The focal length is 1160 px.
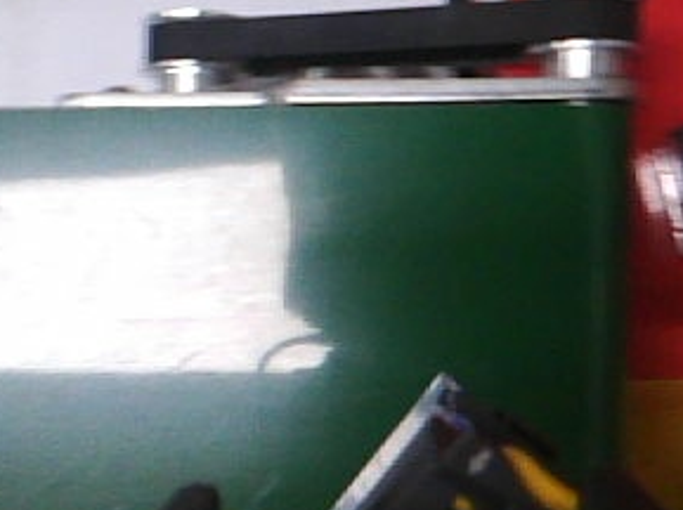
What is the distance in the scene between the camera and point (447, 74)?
0.900 ft

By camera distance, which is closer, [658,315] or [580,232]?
[580,232]

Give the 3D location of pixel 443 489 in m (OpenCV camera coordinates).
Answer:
(0.010, 0.024, 0.119)

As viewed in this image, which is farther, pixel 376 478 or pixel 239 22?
pixel 239 22

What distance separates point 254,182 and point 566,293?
0.243 ft

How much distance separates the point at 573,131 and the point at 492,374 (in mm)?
57

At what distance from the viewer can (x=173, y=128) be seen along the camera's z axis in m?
0.261

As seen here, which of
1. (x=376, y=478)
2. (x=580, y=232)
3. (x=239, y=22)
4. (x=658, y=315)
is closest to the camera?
(x=376, y=478)

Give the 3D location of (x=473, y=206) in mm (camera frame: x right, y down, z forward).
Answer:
(30, -11, 259)

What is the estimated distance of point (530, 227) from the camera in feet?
0.849

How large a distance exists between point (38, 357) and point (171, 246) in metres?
0.038

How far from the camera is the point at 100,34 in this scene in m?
0.334

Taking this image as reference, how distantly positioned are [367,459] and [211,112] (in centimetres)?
8.5

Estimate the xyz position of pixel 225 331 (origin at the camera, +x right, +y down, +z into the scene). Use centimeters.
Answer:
(-2.6, 1.7, 25.9)

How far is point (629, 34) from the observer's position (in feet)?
0.856

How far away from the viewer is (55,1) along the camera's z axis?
0.335 metres

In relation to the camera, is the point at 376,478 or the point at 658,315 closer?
the point at 376,478

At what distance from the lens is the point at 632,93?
262mm

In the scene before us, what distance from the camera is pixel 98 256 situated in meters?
0.260

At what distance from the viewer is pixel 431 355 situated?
258 millimetres

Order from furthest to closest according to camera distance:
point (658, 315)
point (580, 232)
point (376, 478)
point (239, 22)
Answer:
point (658, 315) → point (239, 22) → point (580, 232) → point (376, 478)

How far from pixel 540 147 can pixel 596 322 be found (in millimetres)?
41

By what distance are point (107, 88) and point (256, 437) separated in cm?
12.5
